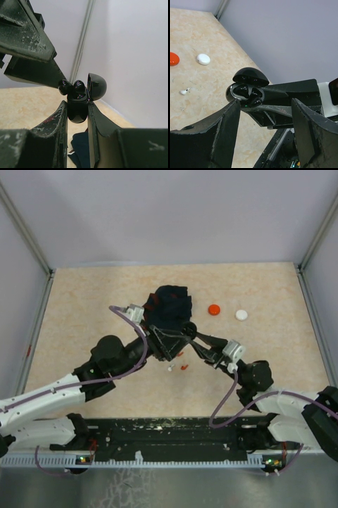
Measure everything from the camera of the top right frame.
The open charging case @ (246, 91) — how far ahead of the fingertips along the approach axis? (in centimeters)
1.5 cm
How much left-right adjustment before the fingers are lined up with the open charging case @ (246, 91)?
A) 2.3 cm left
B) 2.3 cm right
A) 2.3 cm left
